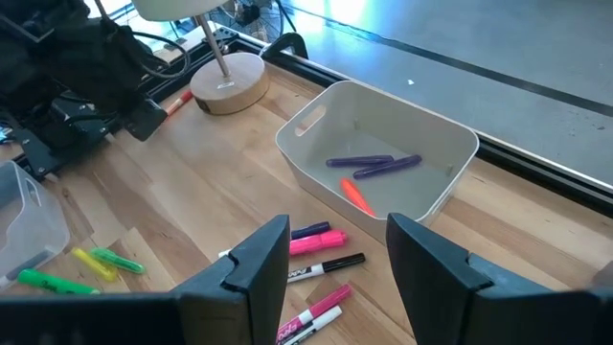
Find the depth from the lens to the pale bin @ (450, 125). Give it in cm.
33.2 centimeters
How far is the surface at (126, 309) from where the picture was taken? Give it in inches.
1.4 inches
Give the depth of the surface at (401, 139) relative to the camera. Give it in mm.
405 millimeters
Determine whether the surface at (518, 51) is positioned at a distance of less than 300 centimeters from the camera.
Yep
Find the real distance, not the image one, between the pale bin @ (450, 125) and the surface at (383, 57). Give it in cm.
188.3 centimeters
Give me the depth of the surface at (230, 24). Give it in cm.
198.1 centimeters
